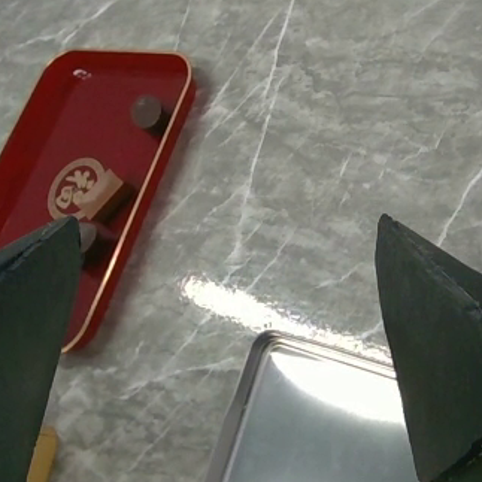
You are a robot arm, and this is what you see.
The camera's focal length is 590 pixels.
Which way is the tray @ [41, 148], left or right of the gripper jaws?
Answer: left
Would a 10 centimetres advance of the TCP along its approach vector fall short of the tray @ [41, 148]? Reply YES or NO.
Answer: YES
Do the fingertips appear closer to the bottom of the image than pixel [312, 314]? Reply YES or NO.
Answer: NO
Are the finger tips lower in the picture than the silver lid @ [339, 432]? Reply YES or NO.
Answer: NO
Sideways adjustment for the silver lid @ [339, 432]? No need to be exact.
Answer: right by 5 centimetres
